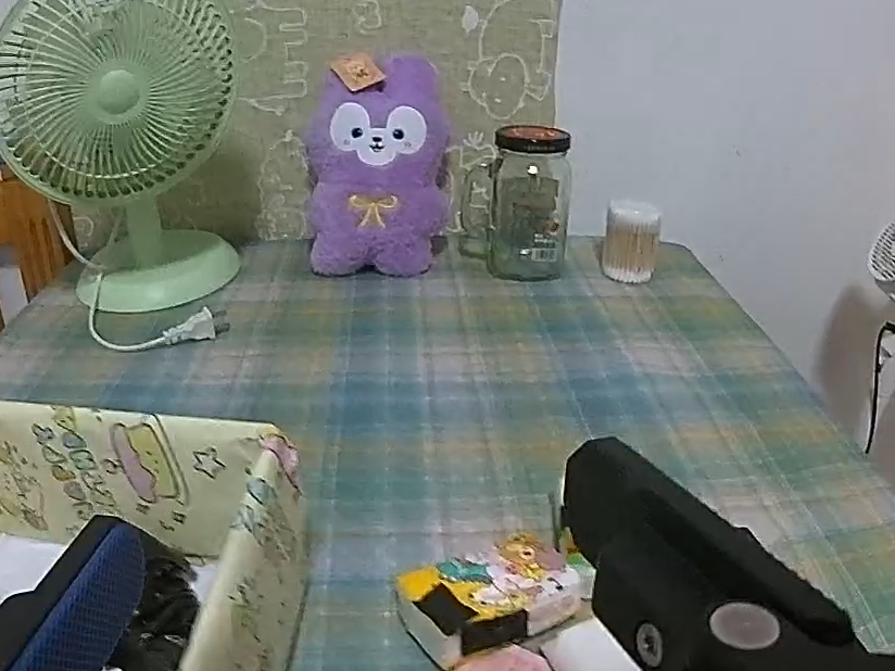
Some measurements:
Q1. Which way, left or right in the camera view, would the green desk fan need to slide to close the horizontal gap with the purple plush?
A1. right

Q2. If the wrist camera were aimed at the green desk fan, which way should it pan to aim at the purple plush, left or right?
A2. right

